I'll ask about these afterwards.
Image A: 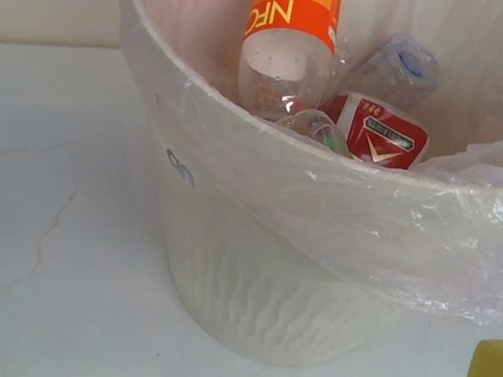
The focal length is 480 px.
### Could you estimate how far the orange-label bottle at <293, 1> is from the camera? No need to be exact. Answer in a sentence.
The depth is 11 inches.

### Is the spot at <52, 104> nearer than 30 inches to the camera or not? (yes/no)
yes

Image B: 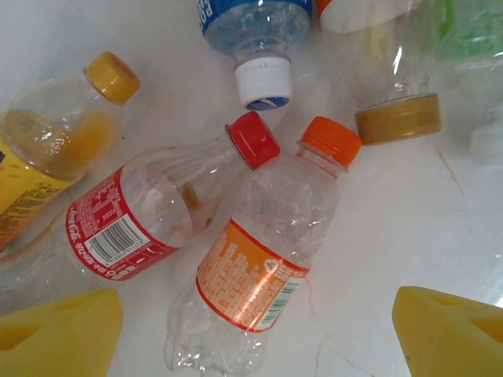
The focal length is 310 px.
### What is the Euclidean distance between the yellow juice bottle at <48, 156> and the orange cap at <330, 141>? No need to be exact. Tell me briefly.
Just about 7 inches.

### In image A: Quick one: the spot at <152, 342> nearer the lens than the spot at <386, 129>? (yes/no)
no

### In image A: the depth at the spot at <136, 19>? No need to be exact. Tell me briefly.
Maybe 7 inches.

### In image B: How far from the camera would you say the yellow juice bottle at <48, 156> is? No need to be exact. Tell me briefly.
Looks like 8 inches.

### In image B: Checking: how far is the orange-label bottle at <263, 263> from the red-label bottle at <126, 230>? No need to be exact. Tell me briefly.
Around 3 inches.

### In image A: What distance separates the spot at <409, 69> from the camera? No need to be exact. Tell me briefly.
Close to 14 inches.

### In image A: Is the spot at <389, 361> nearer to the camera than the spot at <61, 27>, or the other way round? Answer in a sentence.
That would be the spot at <389, 361>.

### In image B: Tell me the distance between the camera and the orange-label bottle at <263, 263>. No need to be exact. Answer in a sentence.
The orange-label bottle at <263, 263> sits about 6 inches away.

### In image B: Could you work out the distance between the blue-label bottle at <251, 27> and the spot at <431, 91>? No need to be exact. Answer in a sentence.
They're about 4 inches apart.

